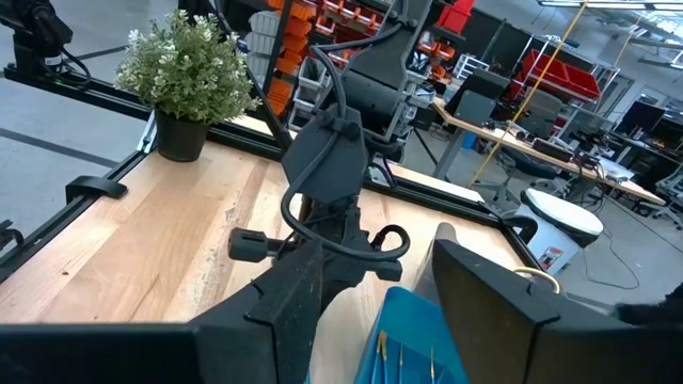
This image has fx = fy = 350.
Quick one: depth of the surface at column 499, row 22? 4.647 m.
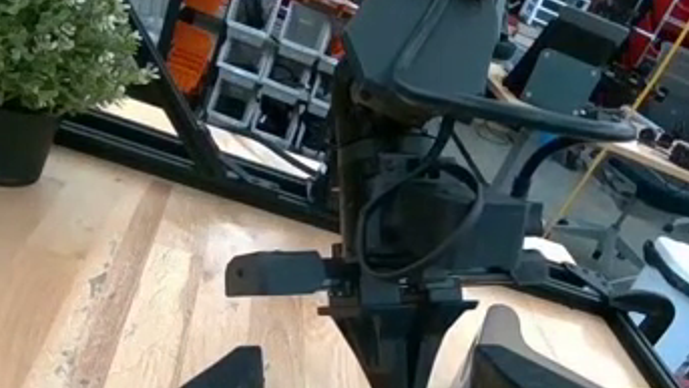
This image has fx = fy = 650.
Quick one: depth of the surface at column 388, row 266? 0.312 m.
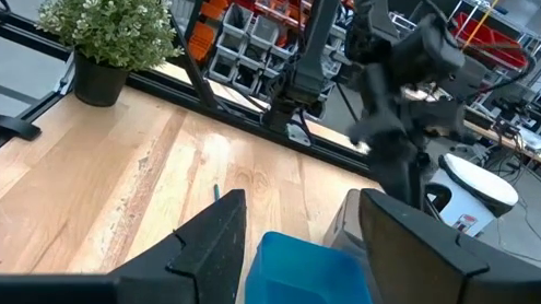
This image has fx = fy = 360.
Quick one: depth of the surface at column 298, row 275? 0.438 m.
